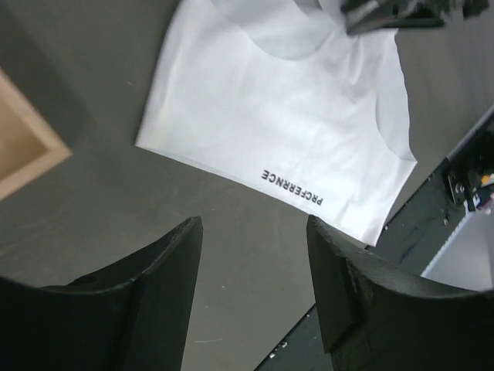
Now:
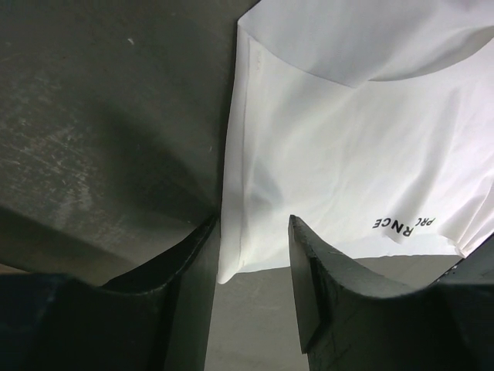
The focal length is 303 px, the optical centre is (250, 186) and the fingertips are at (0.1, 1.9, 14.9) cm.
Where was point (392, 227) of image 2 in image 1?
[276, 184]
